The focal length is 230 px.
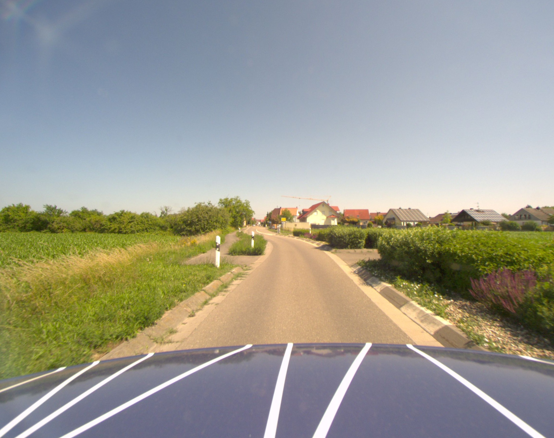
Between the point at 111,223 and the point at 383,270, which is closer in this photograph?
the point at 383,270

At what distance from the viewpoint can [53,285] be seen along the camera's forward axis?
5.07 m

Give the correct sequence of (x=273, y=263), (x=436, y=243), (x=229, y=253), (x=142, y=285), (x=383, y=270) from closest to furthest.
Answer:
(x=436, y=243), (x=142, y=285), (x=383, y=270), (x=273, y=263), (x=229, y=253)

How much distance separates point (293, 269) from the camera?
8738 millimetres

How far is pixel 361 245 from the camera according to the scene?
1265 cm

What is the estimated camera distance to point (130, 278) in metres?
6.62

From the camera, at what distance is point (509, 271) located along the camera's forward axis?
3.86 m

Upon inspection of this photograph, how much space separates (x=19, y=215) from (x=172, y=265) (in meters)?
77.8

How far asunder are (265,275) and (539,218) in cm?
10814

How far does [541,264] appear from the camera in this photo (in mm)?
3882

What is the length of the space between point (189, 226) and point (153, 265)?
38.5 m

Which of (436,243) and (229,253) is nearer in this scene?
(436,243)

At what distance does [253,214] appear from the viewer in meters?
69.7

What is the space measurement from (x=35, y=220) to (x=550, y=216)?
134872 mm

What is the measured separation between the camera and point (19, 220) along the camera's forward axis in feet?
194

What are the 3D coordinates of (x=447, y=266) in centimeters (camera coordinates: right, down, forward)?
(365, 100, 469)

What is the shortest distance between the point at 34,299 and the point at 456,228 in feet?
282

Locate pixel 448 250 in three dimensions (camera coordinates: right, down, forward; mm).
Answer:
(3947, 720, 5054)

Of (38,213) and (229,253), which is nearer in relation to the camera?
(229,253)

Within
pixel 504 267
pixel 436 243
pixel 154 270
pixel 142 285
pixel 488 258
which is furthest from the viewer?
pixel 154 270

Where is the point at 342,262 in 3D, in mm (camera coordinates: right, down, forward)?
(2894, 1903, 9964)

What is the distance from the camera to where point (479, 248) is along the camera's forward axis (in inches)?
176

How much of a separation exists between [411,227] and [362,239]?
68.6 metres
